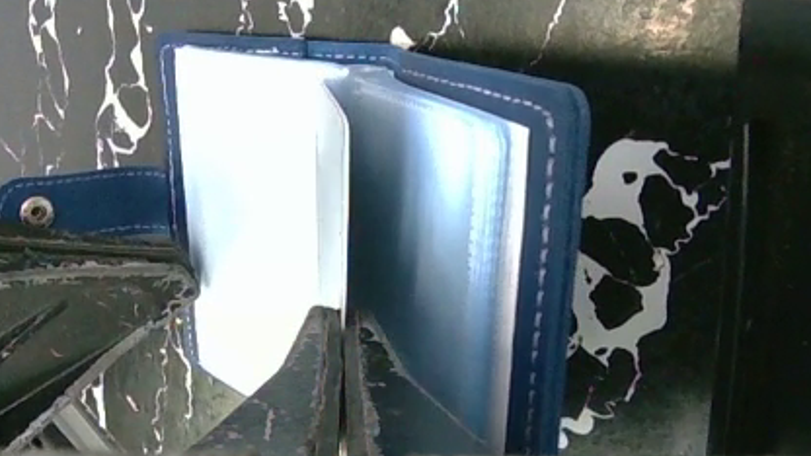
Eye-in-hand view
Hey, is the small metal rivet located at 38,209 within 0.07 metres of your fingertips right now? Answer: No
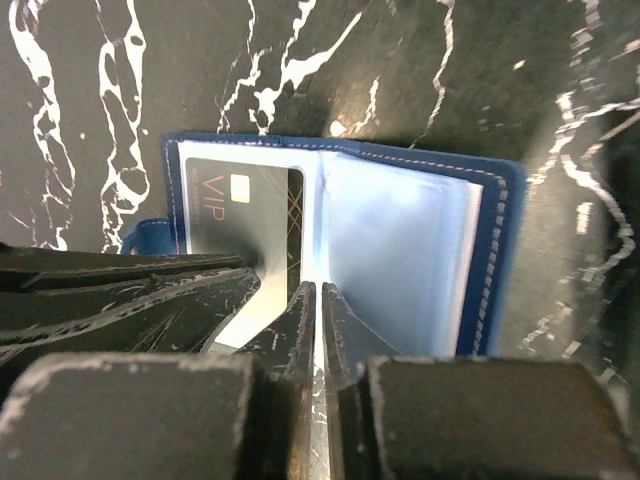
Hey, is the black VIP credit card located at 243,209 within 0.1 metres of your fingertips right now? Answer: Yes
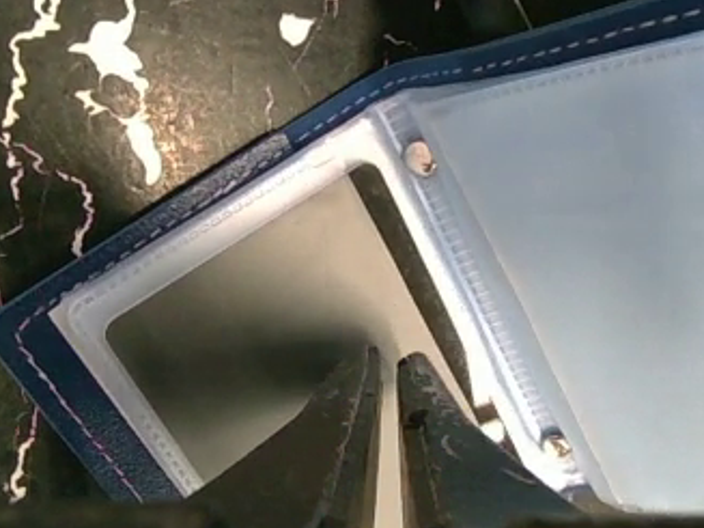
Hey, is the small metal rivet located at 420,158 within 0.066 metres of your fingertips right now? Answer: Yes
